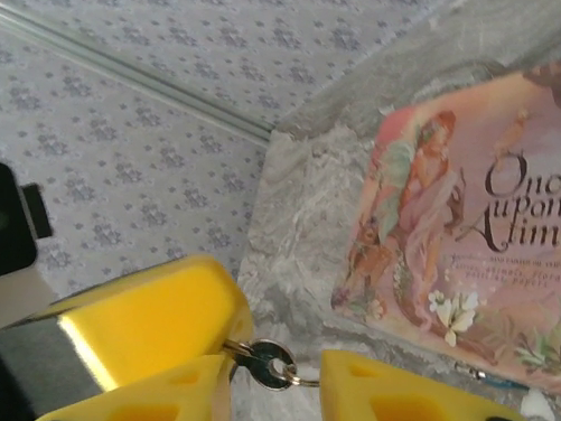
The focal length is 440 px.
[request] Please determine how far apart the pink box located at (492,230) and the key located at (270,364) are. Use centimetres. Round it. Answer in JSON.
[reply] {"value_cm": 19}
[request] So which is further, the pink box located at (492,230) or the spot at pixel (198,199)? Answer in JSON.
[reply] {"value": "spot at pixel (198,199)"}
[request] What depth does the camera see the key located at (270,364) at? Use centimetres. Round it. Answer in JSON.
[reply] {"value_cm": 11}
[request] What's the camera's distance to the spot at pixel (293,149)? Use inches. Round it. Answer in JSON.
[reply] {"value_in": 29}
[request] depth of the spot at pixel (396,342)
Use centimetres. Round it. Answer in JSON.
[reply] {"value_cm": 40}
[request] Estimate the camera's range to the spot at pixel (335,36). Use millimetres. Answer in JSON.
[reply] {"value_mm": 628}
